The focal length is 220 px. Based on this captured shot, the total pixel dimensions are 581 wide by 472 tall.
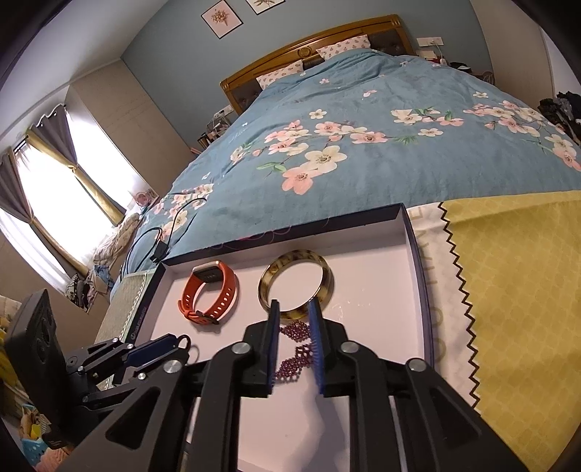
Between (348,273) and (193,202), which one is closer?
(348,273)

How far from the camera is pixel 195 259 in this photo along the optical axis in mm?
248

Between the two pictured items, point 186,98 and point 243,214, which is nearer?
point 243,214

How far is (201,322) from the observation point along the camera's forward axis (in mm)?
195

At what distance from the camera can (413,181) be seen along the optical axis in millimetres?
291

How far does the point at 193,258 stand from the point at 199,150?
280.6 centimetres

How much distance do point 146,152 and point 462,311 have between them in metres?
2.775

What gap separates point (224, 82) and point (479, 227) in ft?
8.060

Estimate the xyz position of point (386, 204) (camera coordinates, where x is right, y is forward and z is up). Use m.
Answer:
(0.141, 0.306, 0.070)

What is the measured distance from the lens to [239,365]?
0.069 m

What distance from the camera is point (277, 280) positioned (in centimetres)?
19.2

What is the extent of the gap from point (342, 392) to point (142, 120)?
2.953 metres

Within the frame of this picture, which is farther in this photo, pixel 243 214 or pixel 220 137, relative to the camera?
pixel 220 137

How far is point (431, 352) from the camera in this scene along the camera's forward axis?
8.2cm

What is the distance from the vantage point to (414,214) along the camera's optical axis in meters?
0.160

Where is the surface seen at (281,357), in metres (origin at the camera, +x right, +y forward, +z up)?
(-0.007, 0.147, -0.075)

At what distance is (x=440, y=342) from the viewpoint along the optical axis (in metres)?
0.103

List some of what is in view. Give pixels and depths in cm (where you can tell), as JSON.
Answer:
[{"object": "watch", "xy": [211, 292], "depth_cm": 22.7}, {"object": "patterned cloth", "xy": [508, 291]}, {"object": "beaded bracelet", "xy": [300, 350]}, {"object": "bangle", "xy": [296, 285]}]
